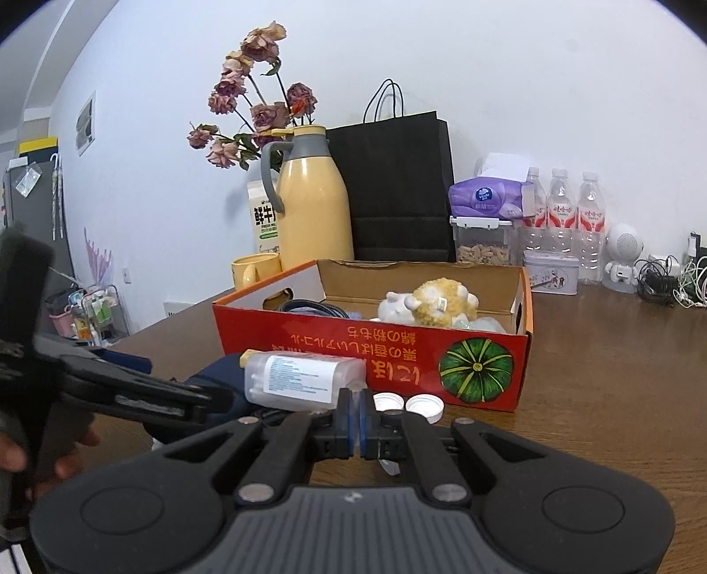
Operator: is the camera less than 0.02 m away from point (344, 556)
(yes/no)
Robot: No
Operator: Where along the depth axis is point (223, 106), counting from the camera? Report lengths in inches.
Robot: Somewhere near 23.5 in.
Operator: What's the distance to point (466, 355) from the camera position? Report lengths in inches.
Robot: The camera is 9.3 in from point (466, 355).
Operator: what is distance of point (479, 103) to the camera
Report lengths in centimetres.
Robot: The camera is 54.4 cm from point (479, 103).
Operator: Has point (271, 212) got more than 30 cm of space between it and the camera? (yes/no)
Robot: Yes
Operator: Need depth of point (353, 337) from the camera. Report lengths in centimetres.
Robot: Looks like 27.7 cm.
